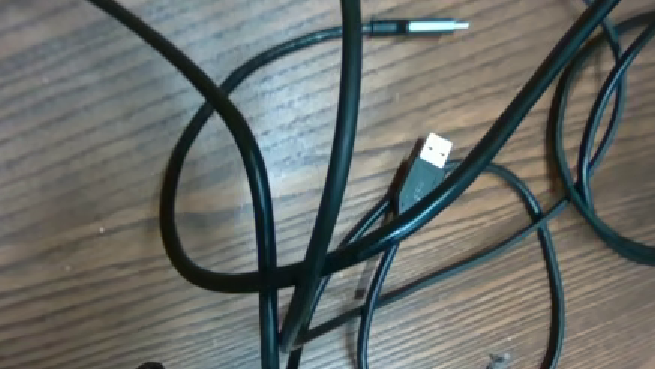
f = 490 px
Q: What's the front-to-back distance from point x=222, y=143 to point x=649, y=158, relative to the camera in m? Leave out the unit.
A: 0.058
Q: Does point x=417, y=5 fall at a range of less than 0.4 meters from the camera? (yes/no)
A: Yes
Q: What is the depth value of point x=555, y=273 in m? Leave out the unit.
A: 0.242
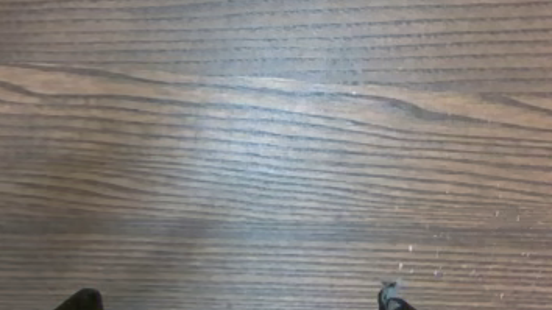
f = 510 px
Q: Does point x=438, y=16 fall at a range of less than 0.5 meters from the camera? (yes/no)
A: Yes
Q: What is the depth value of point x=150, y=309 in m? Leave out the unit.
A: 0.247
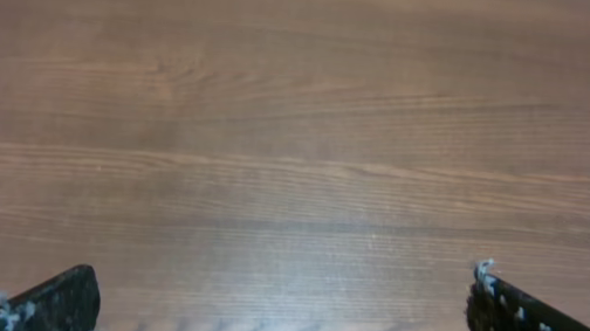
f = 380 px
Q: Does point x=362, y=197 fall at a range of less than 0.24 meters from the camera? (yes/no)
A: No
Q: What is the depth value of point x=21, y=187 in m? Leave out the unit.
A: 0.335
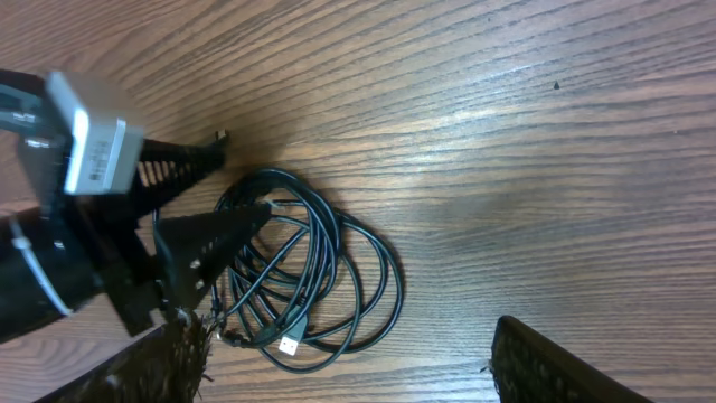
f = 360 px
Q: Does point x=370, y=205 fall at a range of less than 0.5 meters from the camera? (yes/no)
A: Yes
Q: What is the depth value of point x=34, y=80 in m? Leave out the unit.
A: 0.148
